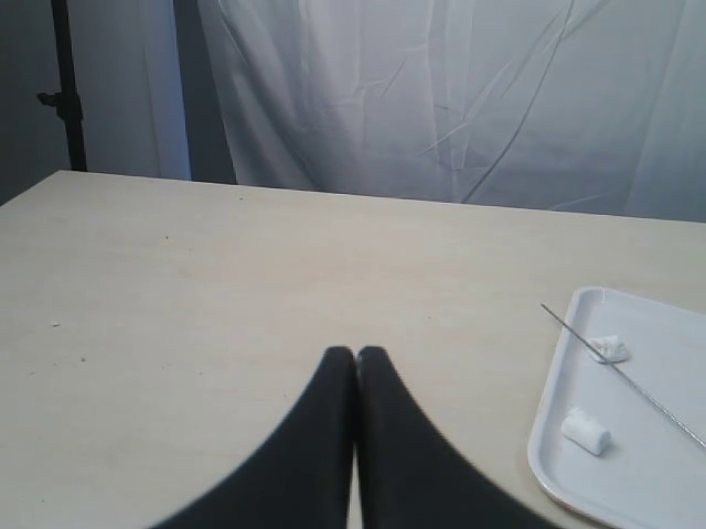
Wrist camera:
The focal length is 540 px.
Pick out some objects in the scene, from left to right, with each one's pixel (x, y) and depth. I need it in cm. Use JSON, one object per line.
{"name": "black metal pole", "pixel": [67, 104], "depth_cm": 74.1}
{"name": "small white object", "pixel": [578, 427], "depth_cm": 35.6}
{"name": "white plastic sheet", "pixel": [595, 106], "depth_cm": 74.9}
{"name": "small white object", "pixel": [613, 349], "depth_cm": 43.3}
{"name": "white plastic tray", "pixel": [652, 475], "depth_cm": 33.6}

